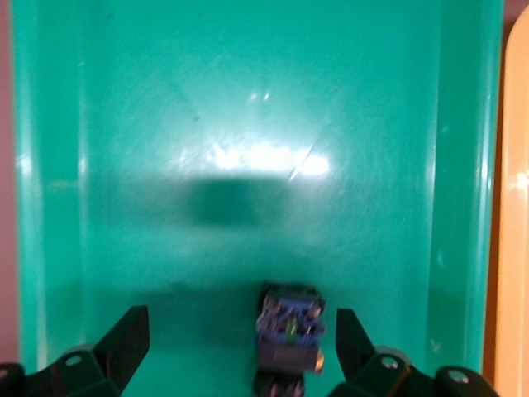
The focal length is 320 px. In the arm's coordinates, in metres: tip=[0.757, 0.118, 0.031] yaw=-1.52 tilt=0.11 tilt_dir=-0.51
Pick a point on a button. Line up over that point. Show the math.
Button: at (289, 329)
Spot straight below the gripper: (245, 296)
Offset right in the picture ≈ 0.024 m
Offset up in the picture ≈ -0.009 m
Picture right, in the arm's axes = (cos(yaw), sin(yaw)) = (cos(-1.52), sin(-1.52)) = (0.051, -0.999)
Picture up, in the arm's axes = (-sin(yaw), cos(yaw)) = (0.999, 0.051)
Move = offset right · picture right + offset up · picture up = 0.024 · (0.051, -0.999) + (-0.009) · (0.999, 0.051) = (-0.008, -0.024) m
New position = tip + move = (0.757, 0.118) + (-0.008, -0.024) = (0.749, 0.094) m
Distance to move = √((-0.008)² + (-0.024)²) = 0.025 m
Already lined up (within 0.02 m)? 0.025 ≥ 0.02, so no
